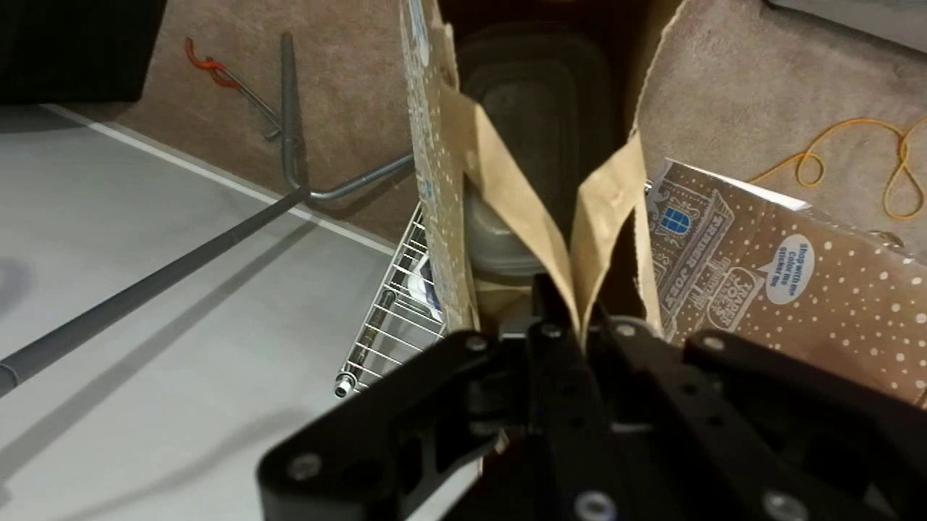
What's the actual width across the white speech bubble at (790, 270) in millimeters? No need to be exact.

The white speech bubble at (790, 270): about 33 mm.

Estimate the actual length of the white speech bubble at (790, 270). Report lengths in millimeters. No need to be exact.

Somewhere around 49 mm.

